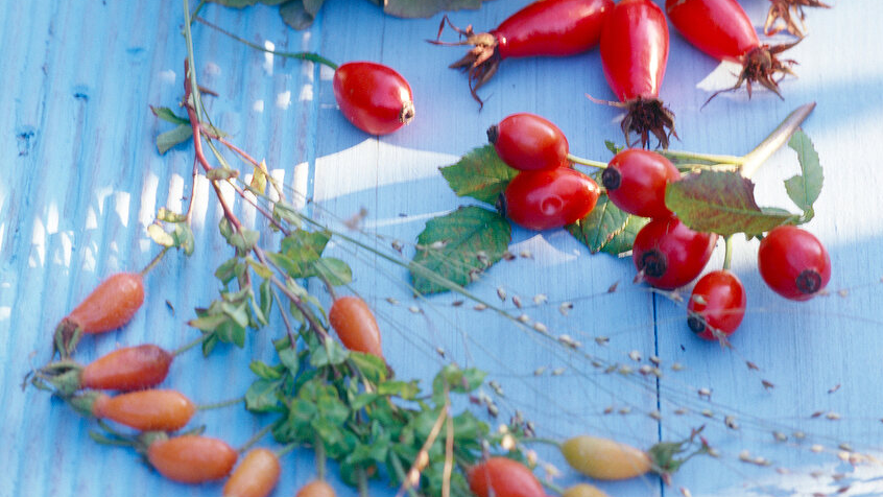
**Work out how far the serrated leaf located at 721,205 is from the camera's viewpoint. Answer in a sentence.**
The serrated leaf located at 721,205 appears at a camera distance of 55.8cm.

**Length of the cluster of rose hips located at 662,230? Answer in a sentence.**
At its longest, the cluster of rose hips located at 662,230 measures roughly 11.3cm.

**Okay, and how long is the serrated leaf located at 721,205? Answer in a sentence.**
Lengthwise, the serrated leaf located at 721,205 comes in at around 4.1cm.

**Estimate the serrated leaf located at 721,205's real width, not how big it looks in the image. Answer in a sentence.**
The true width of the serrated leaf located at 721,205 is 1.9cm.

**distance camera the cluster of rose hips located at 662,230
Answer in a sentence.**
In this image, the depth of the cluster of rose hips located at 662,230 is roughly 57.2cm.

